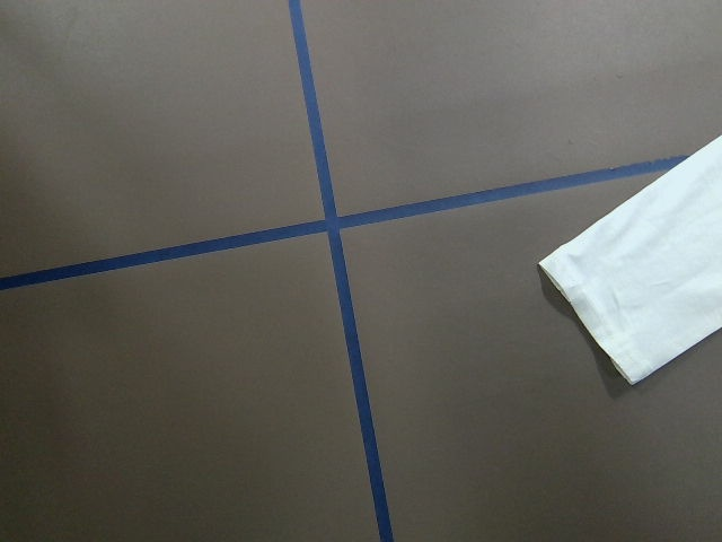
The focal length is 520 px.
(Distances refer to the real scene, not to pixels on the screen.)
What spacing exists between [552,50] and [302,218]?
251 millimetres

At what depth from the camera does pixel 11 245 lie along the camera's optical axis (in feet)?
1.418

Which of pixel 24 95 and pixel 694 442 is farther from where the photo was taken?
pixel 24 95

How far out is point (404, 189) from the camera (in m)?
0.429

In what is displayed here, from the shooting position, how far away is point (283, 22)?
446 millimetres

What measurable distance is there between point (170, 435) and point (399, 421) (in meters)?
0.181

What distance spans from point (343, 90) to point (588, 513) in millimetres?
387

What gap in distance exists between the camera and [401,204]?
1.404ft

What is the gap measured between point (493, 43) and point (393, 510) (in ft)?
1.270

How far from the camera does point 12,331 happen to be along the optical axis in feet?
1.395

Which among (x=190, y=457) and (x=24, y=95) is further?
(x=24, y=95)

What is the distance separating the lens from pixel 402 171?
43.1 cm

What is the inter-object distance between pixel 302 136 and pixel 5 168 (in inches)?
9.93

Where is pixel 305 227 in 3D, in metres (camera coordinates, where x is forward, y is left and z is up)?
(0.428, 0.046, 0.038)

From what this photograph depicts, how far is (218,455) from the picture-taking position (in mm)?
412

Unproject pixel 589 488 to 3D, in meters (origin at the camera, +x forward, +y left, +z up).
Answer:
(0.403, -0.175, -0.165)

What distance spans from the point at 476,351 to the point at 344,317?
0.354 feet

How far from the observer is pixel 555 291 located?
0.418m

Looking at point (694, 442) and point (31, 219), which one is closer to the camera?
point (694, 442)

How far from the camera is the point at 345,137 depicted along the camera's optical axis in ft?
1.426

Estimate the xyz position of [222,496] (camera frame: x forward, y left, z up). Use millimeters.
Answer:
(409, 108, -173)
